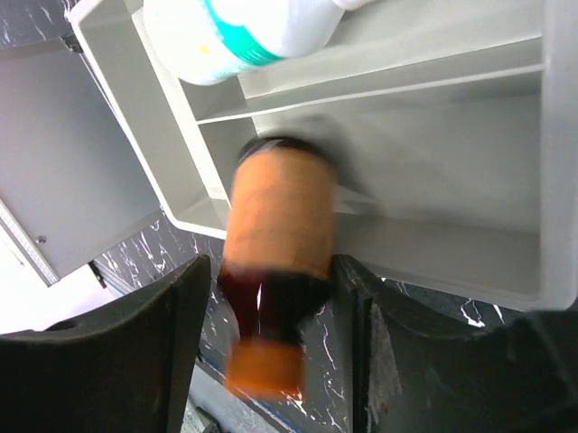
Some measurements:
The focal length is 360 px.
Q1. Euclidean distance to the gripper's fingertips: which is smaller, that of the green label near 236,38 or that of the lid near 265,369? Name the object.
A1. The lid.

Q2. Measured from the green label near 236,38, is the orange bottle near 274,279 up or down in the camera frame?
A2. Down.

